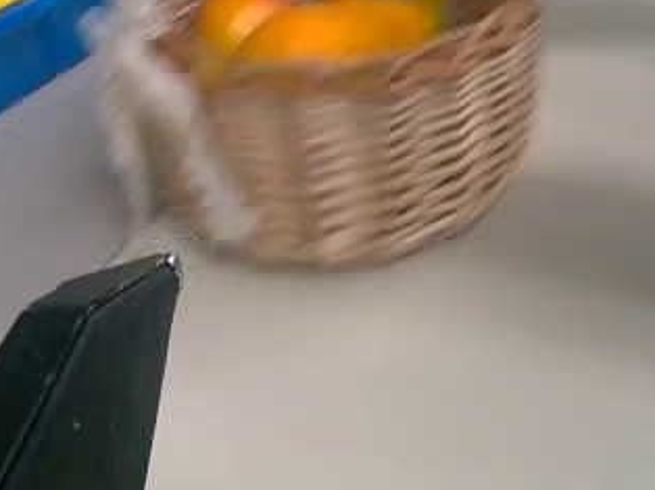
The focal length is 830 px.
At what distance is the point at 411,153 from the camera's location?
0.339 meters

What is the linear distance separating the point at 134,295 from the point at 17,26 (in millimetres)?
503

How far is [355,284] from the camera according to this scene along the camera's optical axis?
37.0 centimetres

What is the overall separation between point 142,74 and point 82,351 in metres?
0.281

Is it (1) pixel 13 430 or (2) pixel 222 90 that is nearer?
(1) pixel 13 430

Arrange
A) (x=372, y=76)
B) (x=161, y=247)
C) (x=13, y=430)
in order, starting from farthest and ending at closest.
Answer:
(x=161, y=247), (x=372, y=76), (x=13, y=430)

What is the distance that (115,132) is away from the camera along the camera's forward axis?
36.9 cm

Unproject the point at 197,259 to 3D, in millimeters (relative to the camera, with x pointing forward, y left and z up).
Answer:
(403, 62, -7)

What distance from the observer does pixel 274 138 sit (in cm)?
33.7

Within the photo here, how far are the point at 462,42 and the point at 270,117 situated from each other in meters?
0.083

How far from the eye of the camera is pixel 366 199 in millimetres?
347

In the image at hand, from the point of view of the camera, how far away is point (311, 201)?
349 mm

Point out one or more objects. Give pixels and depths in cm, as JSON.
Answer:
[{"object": "basket", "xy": [347, 159], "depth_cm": 33.7}]

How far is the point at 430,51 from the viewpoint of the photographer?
32.2 centimetres

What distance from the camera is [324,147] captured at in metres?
0.334

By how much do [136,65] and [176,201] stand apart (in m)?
0.076

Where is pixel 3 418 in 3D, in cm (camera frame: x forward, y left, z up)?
(6.7, 2.5, -1.4)

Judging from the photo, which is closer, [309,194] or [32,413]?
[32,413]
